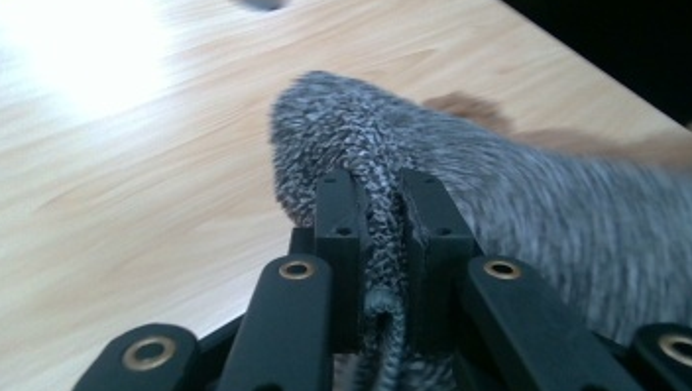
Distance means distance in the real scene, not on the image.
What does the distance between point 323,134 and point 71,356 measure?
0.158 metres

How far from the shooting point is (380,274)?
9.7cm

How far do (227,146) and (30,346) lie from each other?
0.148 meters

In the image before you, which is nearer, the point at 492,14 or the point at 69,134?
the point at 69,134

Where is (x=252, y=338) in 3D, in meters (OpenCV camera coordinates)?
(-0.013, 0.020, 0.059)

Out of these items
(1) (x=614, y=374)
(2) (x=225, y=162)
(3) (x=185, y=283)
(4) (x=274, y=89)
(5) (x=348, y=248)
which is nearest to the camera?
(1) (x=614, y=374)

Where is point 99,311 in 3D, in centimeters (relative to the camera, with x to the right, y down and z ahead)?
(-11.6, 5.5, 19.9)

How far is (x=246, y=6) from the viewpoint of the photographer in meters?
0.375

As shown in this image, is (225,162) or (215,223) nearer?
(215,223)

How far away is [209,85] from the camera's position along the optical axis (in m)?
0.306

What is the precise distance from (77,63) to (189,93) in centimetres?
7.7

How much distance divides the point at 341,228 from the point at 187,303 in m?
0.153

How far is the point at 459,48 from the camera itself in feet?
1.340

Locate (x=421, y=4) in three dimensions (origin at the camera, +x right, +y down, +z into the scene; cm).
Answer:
(7.8, -19.5, 44.3)

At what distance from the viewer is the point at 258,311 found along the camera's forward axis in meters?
0.065

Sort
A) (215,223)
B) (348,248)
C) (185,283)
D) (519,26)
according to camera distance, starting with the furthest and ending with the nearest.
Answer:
(519,26) → (215,223) → (185,283) → (348,248)

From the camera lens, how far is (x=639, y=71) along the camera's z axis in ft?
1.535

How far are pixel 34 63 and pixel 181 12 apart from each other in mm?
116

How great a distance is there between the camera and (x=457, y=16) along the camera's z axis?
445 millimetres

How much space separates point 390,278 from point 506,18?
1.493 ft

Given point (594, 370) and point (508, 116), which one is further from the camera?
point (508, 116)

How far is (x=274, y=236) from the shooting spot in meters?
0.242

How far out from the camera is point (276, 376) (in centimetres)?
5.3
